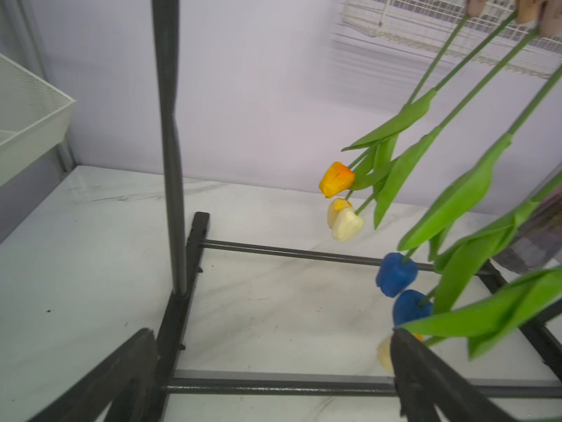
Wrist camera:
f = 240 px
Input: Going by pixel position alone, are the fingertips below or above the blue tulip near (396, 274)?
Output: below
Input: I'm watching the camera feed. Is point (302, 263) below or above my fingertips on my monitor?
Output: above
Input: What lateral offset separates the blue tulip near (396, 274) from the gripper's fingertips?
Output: right 12.3 cm
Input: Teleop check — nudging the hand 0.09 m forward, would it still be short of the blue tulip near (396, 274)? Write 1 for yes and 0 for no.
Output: 1
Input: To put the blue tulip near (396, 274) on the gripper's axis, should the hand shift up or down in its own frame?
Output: down
